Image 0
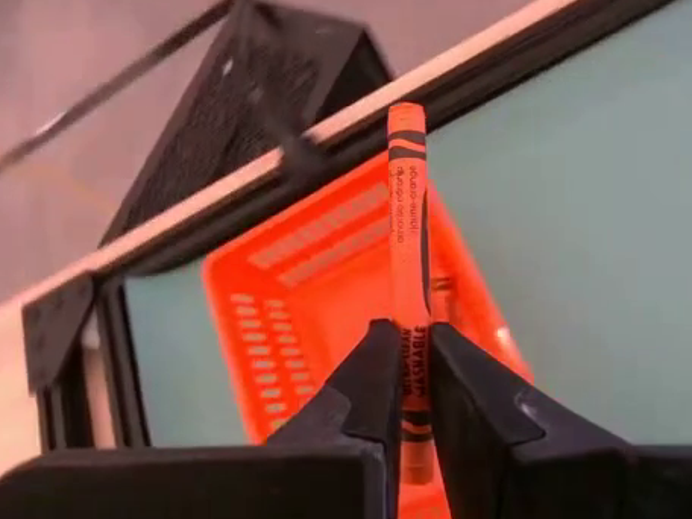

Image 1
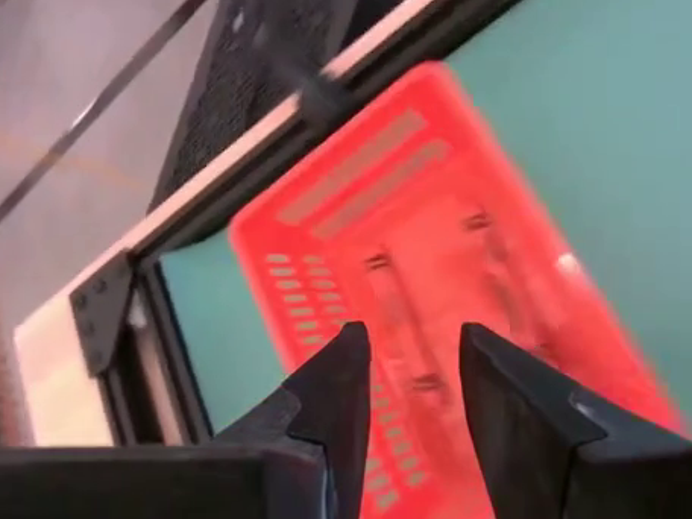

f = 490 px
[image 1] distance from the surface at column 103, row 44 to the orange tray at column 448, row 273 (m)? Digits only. 1.936
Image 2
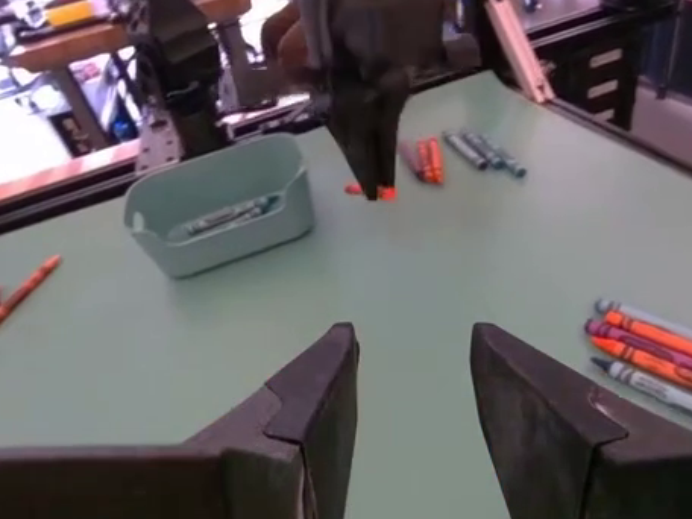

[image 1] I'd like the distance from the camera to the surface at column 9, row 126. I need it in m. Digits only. 1.992
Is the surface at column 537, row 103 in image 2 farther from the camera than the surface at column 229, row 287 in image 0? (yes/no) Yes
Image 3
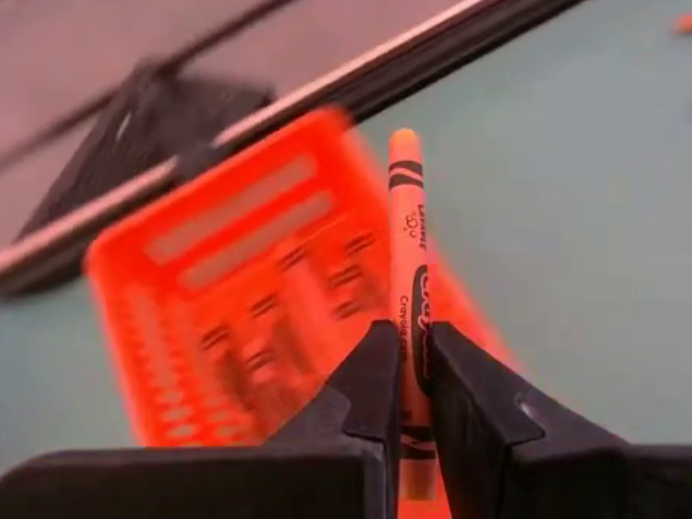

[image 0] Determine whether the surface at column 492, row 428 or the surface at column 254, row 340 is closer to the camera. surface at column 492, row 428
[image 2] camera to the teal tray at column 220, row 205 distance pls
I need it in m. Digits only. 0.491
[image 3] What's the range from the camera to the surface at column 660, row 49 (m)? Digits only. 0.264
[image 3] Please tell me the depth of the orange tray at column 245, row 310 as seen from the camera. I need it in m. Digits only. 0.243
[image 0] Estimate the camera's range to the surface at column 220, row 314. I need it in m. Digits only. 0.262
